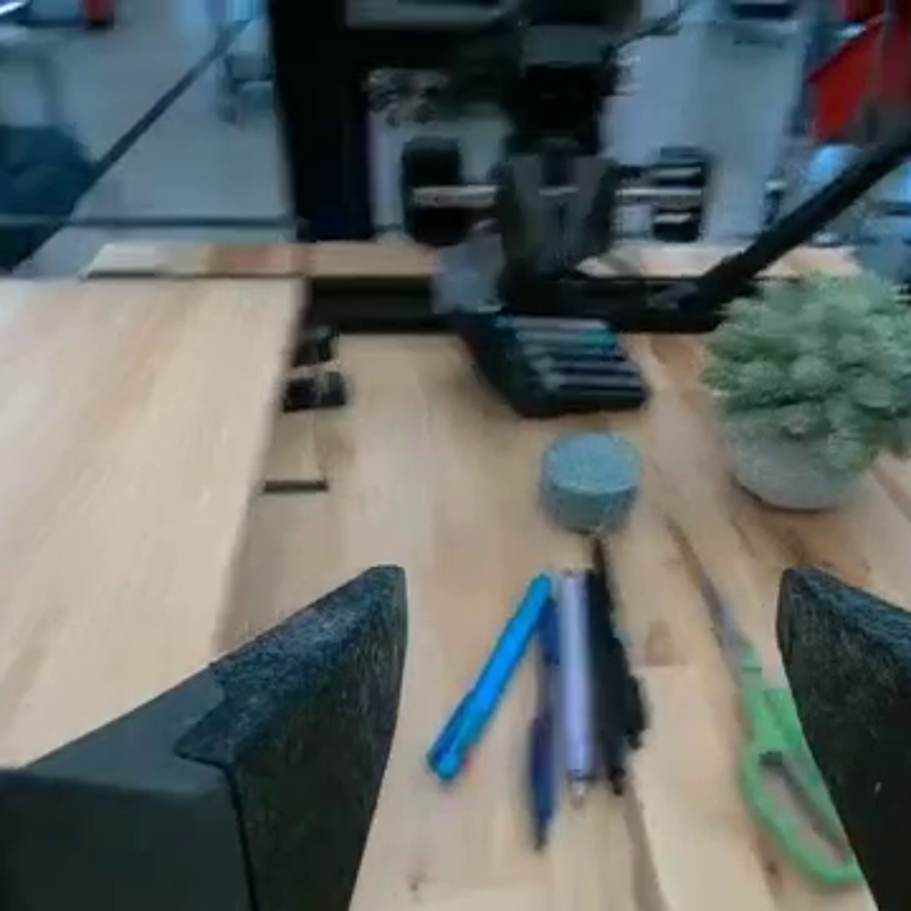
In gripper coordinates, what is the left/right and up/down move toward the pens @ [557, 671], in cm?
You'd move 1 centimeter right and 19 centimeters down.
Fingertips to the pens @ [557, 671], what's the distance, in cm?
Around 33 centimeters, I'd say.
